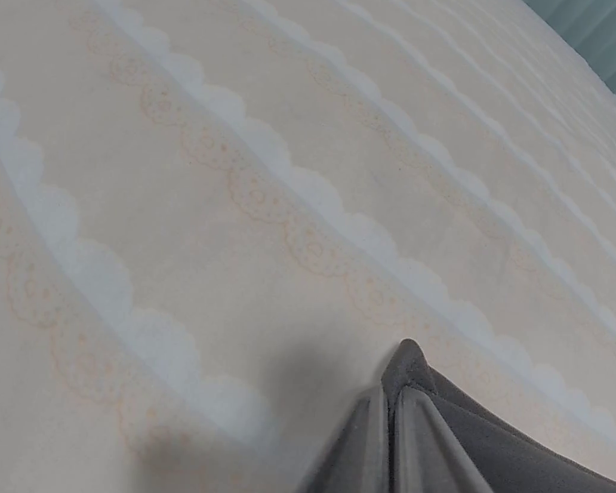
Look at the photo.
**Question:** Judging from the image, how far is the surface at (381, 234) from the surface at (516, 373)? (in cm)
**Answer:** 8.8 cm

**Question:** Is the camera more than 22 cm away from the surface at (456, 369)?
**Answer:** no

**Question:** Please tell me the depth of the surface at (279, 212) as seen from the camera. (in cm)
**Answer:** 11.6 cm

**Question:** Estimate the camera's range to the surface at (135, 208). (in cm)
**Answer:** 10.2 cm

